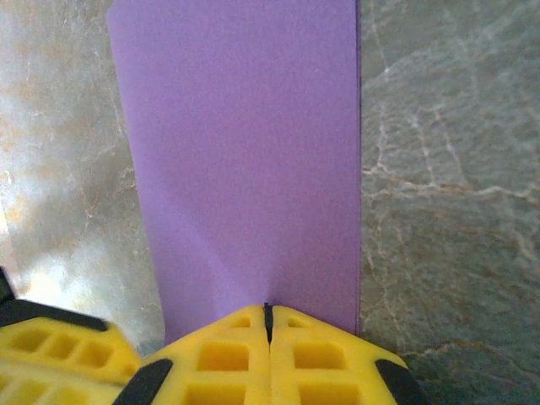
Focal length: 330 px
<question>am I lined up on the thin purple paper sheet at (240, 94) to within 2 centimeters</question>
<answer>no</answer>
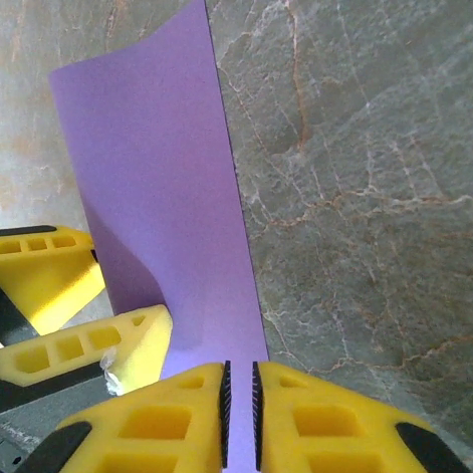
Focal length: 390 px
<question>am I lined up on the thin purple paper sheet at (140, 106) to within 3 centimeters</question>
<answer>no</answer>
